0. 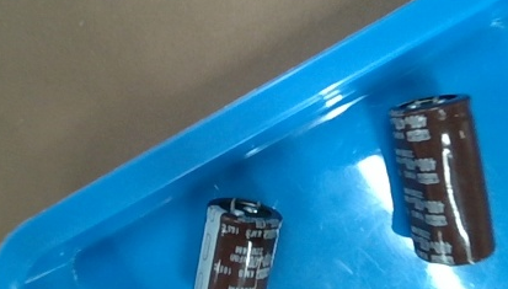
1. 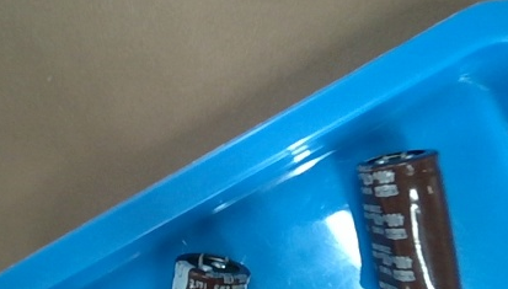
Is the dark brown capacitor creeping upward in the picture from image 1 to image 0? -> yes
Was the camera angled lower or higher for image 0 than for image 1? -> lower
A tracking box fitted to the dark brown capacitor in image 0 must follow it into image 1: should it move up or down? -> down
